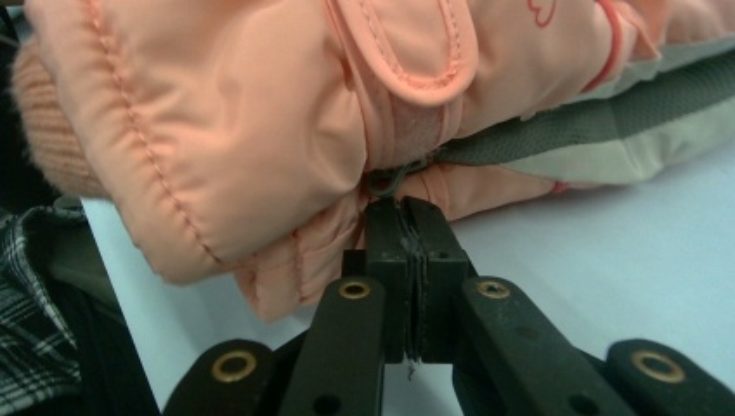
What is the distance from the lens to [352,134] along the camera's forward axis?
79 mm

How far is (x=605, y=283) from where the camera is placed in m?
0.13

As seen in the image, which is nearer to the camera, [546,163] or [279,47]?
[279,47]

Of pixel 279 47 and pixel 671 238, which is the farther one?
pixel 671 238

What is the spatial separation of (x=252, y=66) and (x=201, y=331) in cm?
9.7

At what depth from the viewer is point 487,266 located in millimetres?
126

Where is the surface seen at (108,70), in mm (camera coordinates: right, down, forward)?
(-55, -29, 80)

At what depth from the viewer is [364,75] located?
7.8 centimetres

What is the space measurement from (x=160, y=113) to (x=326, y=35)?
1.54 inches

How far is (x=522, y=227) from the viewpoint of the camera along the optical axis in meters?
0.14

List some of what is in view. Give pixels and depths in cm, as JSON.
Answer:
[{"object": "gloves", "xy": [259, 130], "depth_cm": 8.2}]

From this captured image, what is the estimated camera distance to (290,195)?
0.08 m

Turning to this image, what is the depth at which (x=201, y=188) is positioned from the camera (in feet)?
0.24

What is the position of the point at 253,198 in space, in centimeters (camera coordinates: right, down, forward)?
(-2.7, -0.2, 8.9)

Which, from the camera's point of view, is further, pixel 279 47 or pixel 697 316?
pixel 697 316

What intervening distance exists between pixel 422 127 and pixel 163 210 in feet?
0.19

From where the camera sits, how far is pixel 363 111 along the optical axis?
8.0cm

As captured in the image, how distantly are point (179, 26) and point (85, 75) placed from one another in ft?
0.07
